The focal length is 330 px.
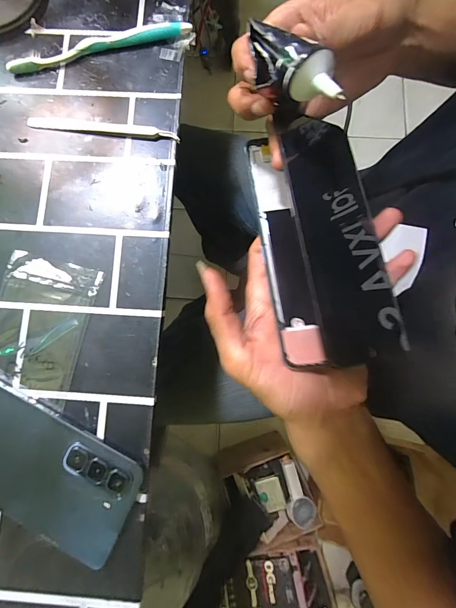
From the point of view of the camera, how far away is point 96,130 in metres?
0.28

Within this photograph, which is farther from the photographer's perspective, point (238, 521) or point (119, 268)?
point (238, 521)

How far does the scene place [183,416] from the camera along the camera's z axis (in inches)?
23.08

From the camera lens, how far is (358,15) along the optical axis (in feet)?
0.56

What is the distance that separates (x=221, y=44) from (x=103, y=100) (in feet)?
3.34

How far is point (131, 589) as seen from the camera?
29.3cm

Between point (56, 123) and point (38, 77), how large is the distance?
59 mm

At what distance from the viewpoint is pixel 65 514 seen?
0.900 ft

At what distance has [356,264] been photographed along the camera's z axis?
0.970 ft

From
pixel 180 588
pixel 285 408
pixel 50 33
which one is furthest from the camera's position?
pixel 180 588

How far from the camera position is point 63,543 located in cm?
27.5

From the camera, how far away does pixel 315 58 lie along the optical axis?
148 mm

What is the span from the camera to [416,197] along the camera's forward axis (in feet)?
0.95

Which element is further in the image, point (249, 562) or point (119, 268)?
point (249, 562)

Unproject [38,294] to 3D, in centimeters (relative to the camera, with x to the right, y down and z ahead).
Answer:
(-17.0, -1.2, 27.8)

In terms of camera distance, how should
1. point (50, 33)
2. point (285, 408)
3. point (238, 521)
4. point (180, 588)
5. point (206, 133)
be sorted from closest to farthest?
point (285, 408) → point (50, 33) → point (206, 133) → point (180, 588) → point (238, 521)

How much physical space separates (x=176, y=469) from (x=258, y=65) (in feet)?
2.87

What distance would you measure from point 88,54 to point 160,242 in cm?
20.9

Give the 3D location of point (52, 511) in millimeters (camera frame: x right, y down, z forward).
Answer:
(-136, 149, 273)

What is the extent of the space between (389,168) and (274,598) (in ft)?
3.21

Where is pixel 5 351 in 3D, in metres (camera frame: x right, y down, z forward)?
(-0.194, 0.036, 0.277)

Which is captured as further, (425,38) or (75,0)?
(75,0)

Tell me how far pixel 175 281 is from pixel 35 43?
2.648 ft
